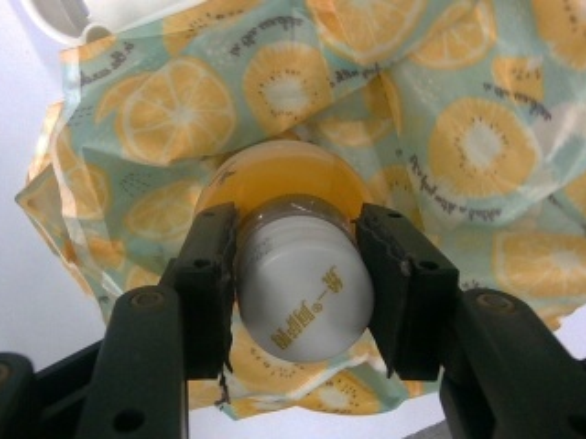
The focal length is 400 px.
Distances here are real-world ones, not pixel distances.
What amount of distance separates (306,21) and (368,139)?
0.082m

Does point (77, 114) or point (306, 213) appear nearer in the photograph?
point (306, 213)

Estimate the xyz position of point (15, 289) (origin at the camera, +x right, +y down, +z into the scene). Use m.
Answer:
(-0.175, 0.045, 0.235)

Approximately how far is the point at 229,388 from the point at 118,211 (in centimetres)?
10.6

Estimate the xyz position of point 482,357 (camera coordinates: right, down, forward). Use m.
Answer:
(0.030, 0.022, 0.065)

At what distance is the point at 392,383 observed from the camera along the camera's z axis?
0.217 m

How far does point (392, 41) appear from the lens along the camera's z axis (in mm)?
178

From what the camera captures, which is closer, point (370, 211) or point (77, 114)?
point (370, 211)

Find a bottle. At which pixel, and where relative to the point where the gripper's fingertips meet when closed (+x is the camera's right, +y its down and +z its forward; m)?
[304, 295], offset (0.004, 0.010, -0.023)

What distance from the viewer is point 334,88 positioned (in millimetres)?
182

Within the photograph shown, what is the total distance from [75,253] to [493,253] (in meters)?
0.206

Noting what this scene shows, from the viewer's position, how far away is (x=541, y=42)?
18.3cm

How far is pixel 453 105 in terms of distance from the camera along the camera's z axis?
0.194 metres

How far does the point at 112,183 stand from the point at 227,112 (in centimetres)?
6.6

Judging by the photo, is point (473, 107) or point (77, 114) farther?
point (473, 107)

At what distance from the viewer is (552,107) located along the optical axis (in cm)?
18.2

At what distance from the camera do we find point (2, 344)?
0.243 metres

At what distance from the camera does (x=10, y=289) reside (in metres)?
0.235
